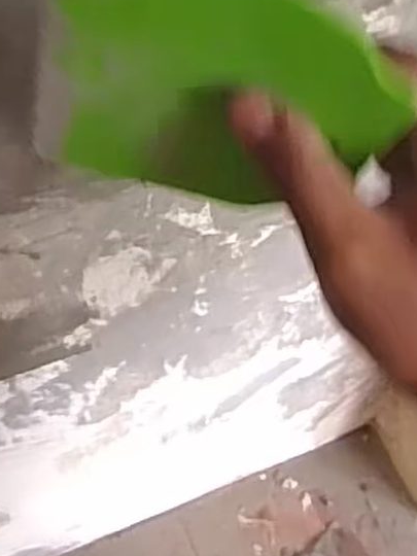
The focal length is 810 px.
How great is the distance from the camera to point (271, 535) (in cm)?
108.2

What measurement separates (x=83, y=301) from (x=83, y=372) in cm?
11.0

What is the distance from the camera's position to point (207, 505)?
1.096 m

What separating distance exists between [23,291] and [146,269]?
80 mm

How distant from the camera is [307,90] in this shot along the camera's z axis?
23.4cm

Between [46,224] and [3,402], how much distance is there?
209mm

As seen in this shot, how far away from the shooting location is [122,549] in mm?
1066

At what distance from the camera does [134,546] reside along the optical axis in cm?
106.8

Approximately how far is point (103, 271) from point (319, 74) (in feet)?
0.932

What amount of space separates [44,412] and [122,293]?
0.166m

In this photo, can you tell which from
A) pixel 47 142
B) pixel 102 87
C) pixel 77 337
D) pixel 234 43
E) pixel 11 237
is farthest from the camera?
pixel 77 337

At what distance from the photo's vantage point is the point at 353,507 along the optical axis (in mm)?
1114

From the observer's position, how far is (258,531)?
1.085 meters

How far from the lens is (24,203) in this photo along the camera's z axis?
0.400 metres

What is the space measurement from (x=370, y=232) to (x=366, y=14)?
18.1 centimetres

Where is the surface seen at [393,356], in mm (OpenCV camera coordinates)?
(60, 25, 262)

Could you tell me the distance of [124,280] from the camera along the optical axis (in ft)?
1.662

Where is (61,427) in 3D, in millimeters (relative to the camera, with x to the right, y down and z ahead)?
(-122, 124, 673)

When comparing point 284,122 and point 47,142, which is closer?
point 284,122

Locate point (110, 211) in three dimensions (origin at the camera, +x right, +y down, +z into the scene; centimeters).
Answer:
(-5.3, -3.6, 43.8)

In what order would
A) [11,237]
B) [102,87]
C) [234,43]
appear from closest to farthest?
[234,43]
[102,87]
[11,237]

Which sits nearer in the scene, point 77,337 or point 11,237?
point 11,237

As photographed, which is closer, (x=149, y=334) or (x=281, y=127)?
(x=281, y=127)
